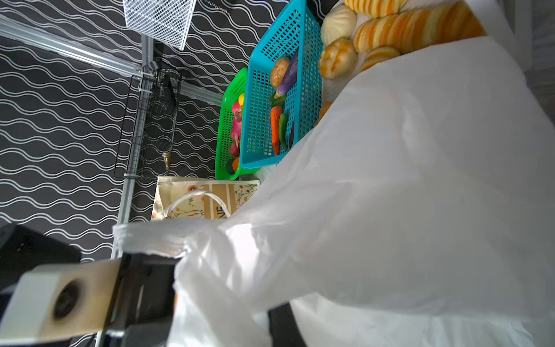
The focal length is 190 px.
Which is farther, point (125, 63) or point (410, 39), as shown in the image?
point (125, 63)

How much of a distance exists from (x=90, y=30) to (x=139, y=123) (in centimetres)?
27.2

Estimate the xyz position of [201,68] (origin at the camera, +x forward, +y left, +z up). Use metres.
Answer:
(0.712, 0.243, 0.344)

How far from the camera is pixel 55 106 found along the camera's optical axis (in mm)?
600

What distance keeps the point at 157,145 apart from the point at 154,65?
0.262m

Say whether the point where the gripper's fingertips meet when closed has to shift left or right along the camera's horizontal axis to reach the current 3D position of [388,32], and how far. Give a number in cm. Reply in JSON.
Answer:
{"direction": "right", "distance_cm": 19.3}

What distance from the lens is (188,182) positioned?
0.581m

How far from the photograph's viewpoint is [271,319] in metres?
0.064

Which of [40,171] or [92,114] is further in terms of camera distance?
[92,114]

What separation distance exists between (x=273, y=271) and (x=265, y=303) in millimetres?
19

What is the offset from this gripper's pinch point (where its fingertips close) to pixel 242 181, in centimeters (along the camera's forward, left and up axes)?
(56.6, 8.3, 1.0)

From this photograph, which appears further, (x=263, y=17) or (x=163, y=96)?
(x=163, y=96)

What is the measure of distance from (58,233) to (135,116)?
406 mm

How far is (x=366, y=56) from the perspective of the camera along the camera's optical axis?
34.0 centimetres

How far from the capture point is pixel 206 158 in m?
0.836

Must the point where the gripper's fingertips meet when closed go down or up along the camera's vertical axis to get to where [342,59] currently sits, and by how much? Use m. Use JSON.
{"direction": "up", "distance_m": 0.250}

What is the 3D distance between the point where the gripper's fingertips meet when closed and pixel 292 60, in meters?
0.523

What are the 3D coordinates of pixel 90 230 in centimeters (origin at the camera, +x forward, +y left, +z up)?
(61.0, 55.7, -18.2)

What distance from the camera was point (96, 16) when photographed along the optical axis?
21.06 inches

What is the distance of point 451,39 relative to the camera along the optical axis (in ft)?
0.801

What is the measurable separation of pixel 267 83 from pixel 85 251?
75.3 centimetres

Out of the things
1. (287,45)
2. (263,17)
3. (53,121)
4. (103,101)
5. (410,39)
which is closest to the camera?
(410,39)

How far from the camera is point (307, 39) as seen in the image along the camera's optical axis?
41.3 centimetres

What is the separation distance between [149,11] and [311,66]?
318mm

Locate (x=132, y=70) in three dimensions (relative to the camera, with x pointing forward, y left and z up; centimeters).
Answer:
(70.1, 48.9, 33.3)

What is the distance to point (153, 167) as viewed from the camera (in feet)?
2.368

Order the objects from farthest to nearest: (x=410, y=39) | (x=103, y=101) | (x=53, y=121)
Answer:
(x=103, y=101), (x=53, y=121), (x=410, y=39)
